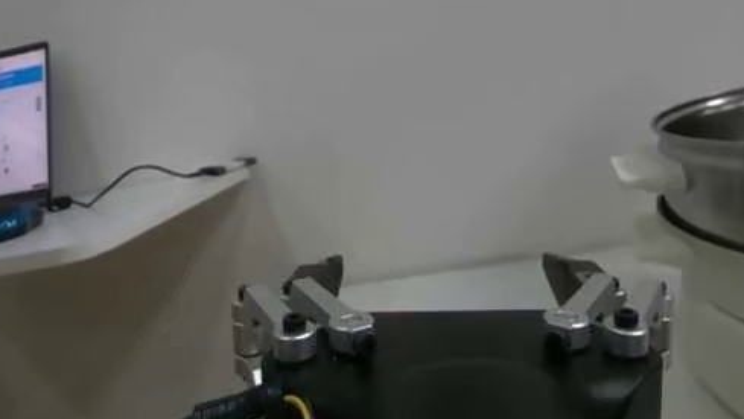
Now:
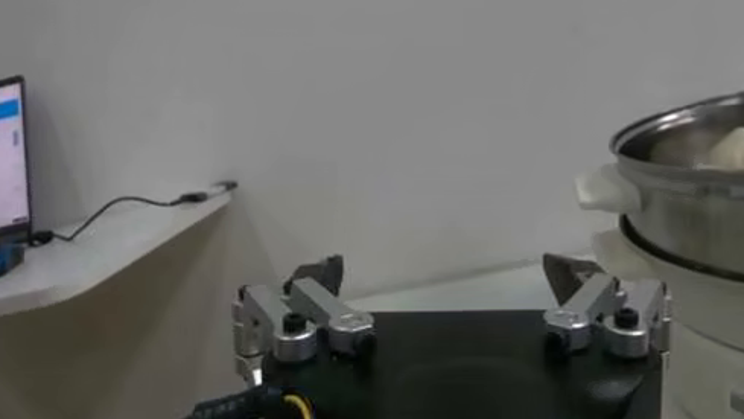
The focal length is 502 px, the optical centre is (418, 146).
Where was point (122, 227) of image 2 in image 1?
[140, 196]
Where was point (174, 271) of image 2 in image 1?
[189, 246]
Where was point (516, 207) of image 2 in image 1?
[539, 196]
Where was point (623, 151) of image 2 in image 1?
[666, 129]
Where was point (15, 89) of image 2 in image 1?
[40, 55]
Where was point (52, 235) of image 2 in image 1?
[71, 201]
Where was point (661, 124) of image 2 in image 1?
[708, 107]
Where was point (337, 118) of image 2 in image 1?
[360, 96]
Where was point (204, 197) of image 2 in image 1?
[223, 171]
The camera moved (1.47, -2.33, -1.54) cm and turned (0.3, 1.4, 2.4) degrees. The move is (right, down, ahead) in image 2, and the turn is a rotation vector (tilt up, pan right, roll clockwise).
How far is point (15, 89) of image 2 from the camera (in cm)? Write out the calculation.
In image 1: (40, 55)
Lens distortion: small
Without the rotation = (40, 55) rotated by (-0.3, -1.4, -2.4) degrees = (17, 72)
Shift in y = 72 - 89 = -17 px
Pixels from centre = 72 - 146 = -74 px
Depth = (focal length · move down - pixels from centre · move ahead) / shift = (502 · (-2.33) - (-74) · (-1.54)) / (-17) = (-1169.66 - 113.96) / (-17) = -1283.62 / (-17) = 75.5 cm
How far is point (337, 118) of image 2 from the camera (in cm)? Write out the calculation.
In image 1: (360, 96)
Lens distortion: small
Without the rotation = (360, 96) rotated by (-0.3, -1.4, -2.4) degrees = (346, 101)
Shift in y = 101 - 118 = -17 px
Pixels from centre = 101 - 146 = -45 px
Depth = (focal length · move down - pixels from centre · move ahead) / shift = (502 · (-2.33) - (-45) · (-1.54)) / (-17) = (-1169.66 - 69.3) / (-17) = -1238.96 / (-17) = 72.9 cm
